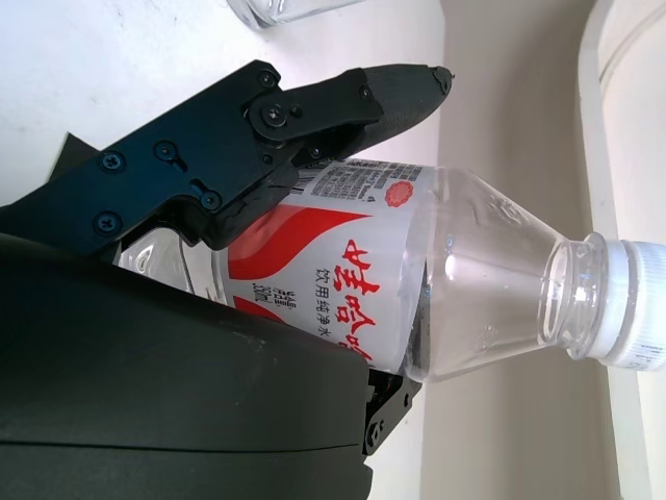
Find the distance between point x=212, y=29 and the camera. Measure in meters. About 0.240 m.
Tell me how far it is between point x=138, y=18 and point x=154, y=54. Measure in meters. About 0.016 m.
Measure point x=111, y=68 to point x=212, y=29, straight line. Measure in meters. About 0.080 m.
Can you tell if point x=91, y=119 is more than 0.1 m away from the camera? Yes.
